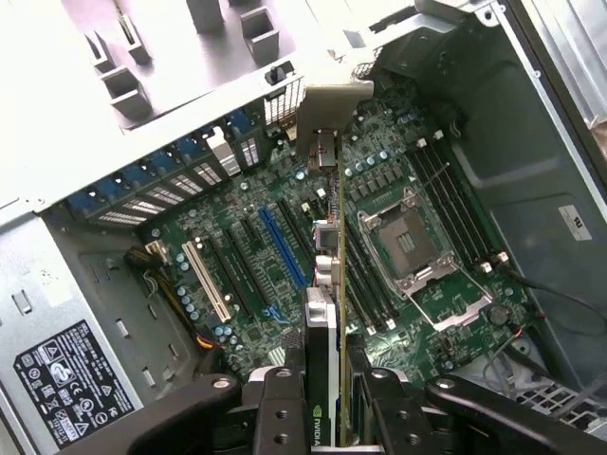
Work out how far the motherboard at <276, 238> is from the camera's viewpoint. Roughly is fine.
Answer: 37 cm
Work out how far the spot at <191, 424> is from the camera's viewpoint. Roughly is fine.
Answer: 9 cm
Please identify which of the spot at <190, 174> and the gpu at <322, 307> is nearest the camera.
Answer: the gpu at <322, 307>
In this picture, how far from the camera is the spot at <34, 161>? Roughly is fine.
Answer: 38 cm
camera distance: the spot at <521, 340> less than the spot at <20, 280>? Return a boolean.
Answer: false
